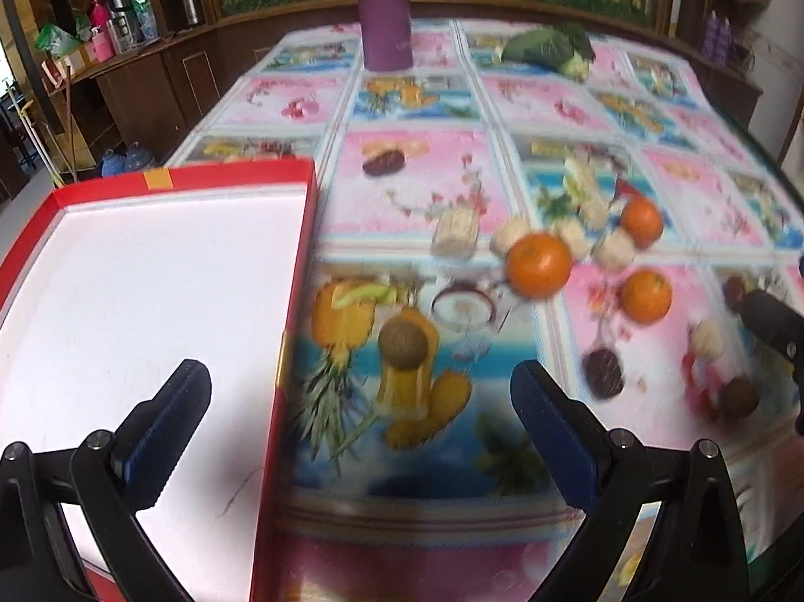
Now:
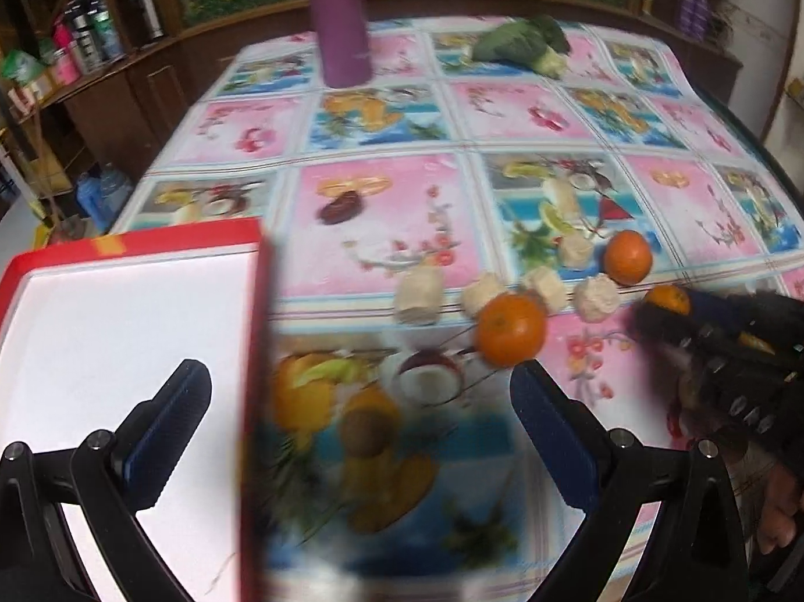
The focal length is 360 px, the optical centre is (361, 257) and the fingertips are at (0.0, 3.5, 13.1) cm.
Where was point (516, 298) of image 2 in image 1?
[546, 236]
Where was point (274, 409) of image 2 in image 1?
[314, 328]
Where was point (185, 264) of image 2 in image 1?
[235, 200]
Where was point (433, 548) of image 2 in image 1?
[466, 468]
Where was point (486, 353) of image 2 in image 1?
[516, 283]
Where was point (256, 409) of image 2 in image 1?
[296, 328]
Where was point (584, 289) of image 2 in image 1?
[602, 243]
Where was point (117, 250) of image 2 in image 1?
[165, 184]
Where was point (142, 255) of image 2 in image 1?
[192, 191]
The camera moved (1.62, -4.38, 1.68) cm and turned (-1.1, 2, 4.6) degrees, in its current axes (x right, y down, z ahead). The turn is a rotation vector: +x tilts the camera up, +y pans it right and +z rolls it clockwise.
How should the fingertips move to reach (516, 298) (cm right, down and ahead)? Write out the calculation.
In image 1: (546, 236)
Lens distortion: too large to triangulate
Depth ≈ 16.4 cm
Right of the camera ≈ 7.6 cm
Down from the camera ≈ 2.0 cm
Offset = (right, down, depth) − fingertips = (7.6, 2.0, 16.4) − (0.0, 3.5, 13.1) = (7.6, -1.5, 3.3) cm
Would the fingertips close on that exact spot? no
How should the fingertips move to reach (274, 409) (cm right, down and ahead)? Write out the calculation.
In image 1: (314, 328)
Lens distortion: too large to triangulate
Depth ≈ 17.2 cm
Right of the camera ≈ -4.5 cm
Down from the camera ≈ 7.9 cm
Offset = (right, down, depth) − fingertips = (-4.5, 7.9, 17.2) − (0.0, 3.5, 13.1) = (-4.5, 4.4, 4.1) cm
Would the fingertips close on that exact spot? no
